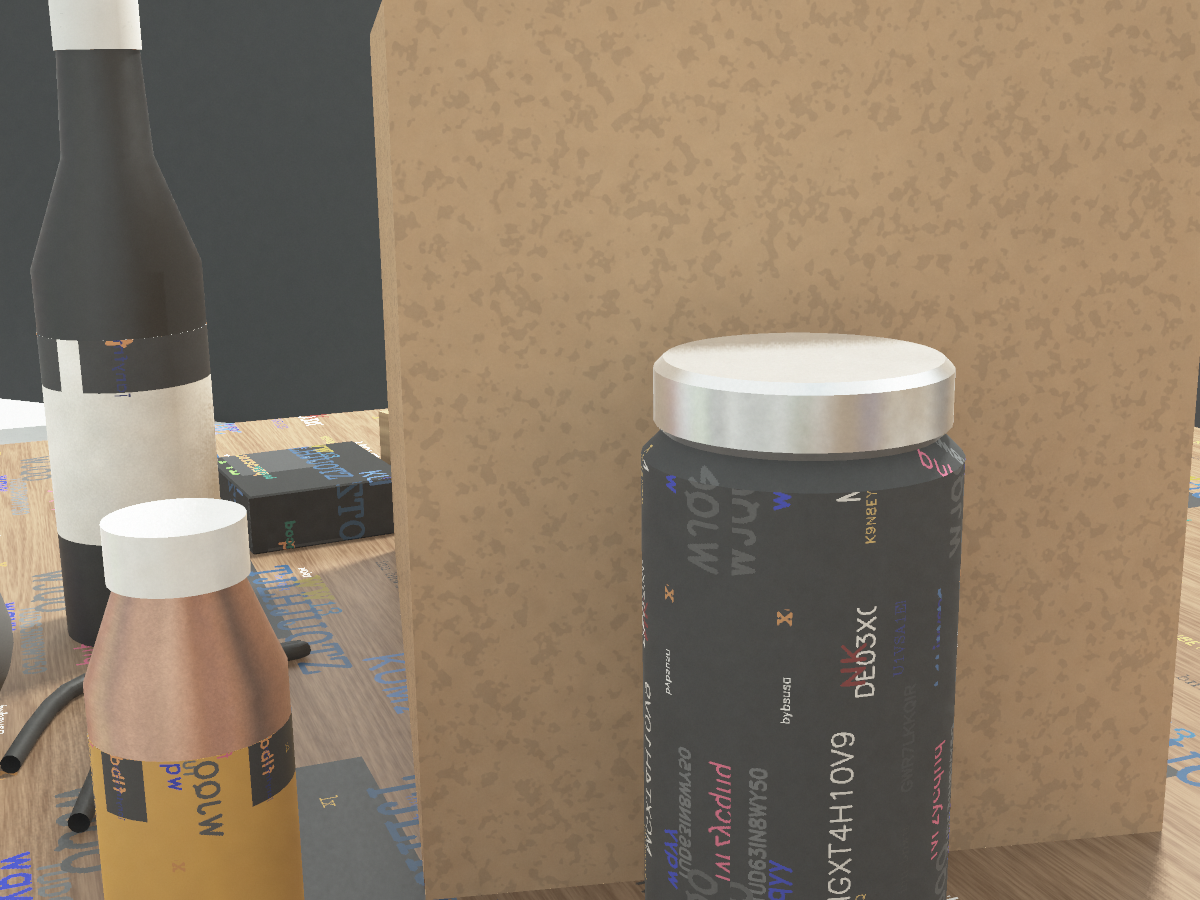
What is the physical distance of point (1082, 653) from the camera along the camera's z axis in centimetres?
40.0

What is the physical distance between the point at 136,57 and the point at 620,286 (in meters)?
0.266

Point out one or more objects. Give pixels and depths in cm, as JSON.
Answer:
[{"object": "jar", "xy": [800, 619], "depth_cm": 29.0}]

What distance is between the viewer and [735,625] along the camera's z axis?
0.294 meters

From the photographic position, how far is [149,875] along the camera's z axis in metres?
0.319

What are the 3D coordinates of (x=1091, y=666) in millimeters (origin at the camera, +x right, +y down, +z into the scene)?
(129, 57, 401)

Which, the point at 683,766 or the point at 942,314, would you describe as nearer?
the point at 683,766

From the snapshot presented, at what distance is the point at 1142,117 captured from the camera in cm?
36.8

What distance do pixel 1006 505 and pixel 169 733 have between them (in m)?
0.210

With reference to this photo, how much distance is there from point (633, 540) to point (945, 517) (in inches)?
3.81

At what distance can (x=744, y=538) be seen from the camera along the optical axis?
289 mm

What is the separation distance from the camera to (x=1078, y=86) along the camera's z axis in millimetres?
364

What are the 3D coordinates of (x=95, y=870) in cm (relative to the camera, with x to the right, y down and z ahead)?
(-13.4, 11.1, 40.5)

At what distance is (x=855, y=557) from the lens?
28.7 centimetres

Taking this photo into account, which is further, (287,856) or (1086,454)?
(1086,454)

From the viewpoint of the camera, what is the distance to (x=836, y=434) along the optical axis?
0.931ft

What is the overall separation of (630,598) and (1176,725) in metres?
0.211

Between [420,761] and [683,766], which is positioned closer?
[683,766]
